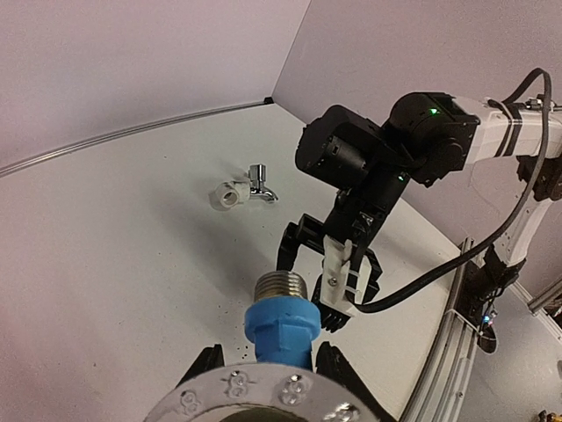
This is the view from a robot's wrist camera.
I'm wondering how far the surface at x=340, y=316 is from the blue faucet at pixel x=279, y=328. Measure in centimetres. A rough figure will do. 17
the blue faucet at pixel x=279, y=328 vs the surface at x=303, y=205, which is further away surface at x=303, y=205
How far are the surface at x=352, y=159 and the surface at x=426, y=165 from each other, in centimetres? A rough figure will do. 7
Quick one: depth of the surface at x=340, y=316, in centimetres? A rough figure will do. 24
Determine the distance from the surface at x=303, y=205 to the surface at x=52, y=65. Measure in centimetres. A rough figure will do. 54
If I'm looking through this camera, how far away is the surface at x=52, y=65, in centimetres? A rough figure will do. 38
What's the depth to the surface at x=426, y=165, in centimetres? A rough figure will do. 25
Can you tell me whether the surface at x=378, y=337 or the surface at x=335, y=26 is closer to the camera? surface at x=378, y=337
